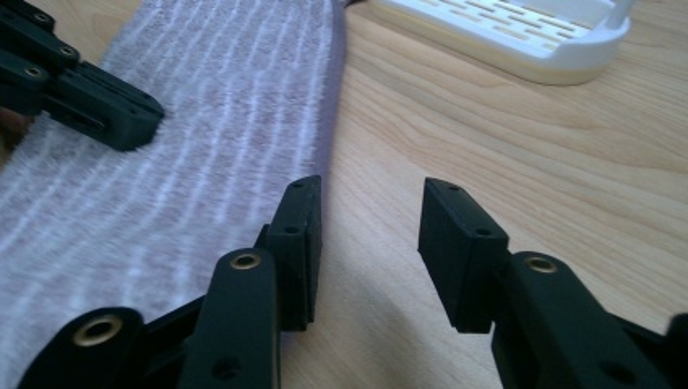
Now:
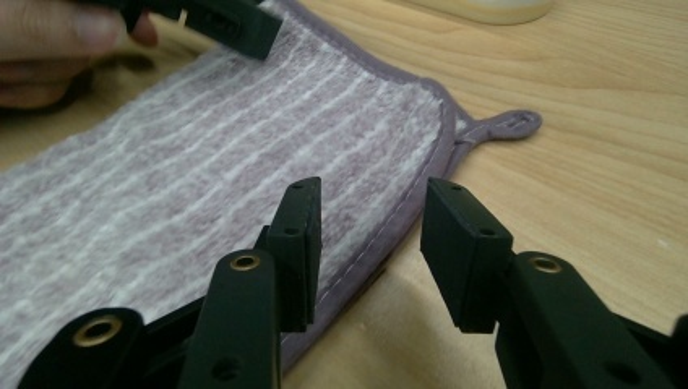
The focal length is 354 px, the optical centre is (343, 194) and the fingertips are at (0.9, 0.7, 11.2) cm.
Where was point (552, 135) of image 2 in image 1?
[601, 217]
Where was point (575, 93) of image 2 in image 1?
[628, 171]
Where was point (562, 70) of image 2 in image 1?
[614, 143]
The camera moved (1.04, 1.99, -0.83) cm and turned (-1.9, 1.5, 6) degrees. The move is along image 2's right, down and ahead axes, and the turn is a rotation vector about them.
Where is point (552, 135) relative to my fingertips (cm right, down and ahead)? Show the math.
Same point in image 1: (601, 217)
Lens distortion: small
Corrected for the turn = (601, 217) rotated by (1.9, -1.5, -6) degrees = (587, 179)
Parallax in y = 179 - 135 = 44 px
Pixels from centre = 179 - 194 = -15 px
Depth = (focal length × move down - pixels from centre × move ahead) / parallax = (354 × 1.99 - (-15) × (-0.83)) / 44 = (704.46 - 12.45) / 44 = 692.01 / 44 = 15.7 cm
Right of the camera = (x - centre x) × depth / focal length = (552 - 343) × 15.7 / 354 = 9.3 cm
Down from the camera = (y - centre y) × depth / focal length = (135 - 194) × 15.7 / 354 = -2.6 cm
From the fingertips = (right, down, depth) - fingertips = (9.3, -2.6, 15.7) - (0.9, 0.7, 11.2) = (8.4, -3.3, 4.5) cm
Between the fingers? no
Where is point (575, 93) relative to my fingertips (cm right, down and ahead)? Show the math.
Same point in image 1: (628, 171)
Lens distortion: small
Corrected for the turn = (628, 171) rotated by (1.9, -1.5, -6) degrees = (610, 131)
Parallax in y = 131 - 93 = 38 px
Pixels from centre = 131 - 194 = -63 px
Depth = (focal length × move down - pixels from centre × move ahead) / parallax = (354 × 1.99 - (-63) × (-0.83)) / 38 = (704.46 - 52.29) / 38 = 652.17 / 38 = 17.2 cm
Right of the camera ≈ 11.4 cm
Down from the camera ≈ -5.0 cm
From the fingertips = (right, down, depth) - fingertips = (11.4, -5.0, 17.2) - (0.9, 0.7, 11.2) = (10.5, -5.7, 6.0) cm
Between the fingers? no
